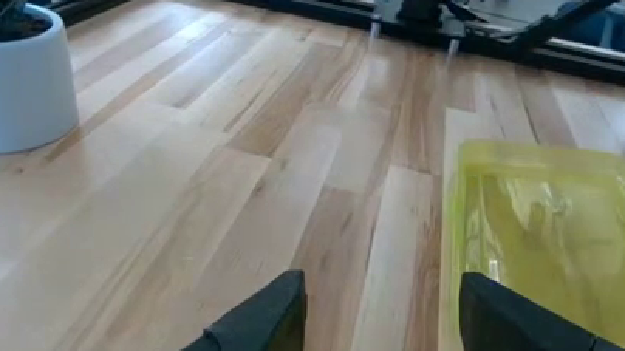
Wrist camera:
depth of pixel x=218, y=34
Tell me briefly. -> Close to 601mm.
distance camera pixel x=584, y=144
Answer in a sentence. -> It's roughly 477mm from the lens.
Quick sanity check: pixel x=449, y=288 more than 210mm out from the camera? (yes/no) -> Yes
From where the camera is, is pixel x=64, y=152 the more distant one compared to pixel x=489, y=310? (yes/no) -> Yes
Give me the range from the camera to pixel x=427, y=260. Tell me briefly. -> Close to 300mm.
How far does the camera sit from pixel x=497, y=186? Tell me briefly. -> Maybe 389mm.
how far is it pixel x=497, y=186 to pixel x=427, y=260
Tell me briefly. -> Roughly 125mm in a straight line.
